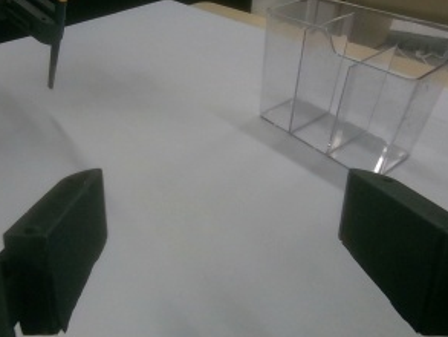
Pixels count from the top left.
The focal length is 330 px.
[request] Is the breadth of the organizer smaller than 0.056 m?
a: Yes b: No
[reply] b
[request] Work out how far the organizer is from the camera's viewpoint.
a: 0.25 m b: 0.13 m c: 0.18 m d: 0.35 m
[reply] a
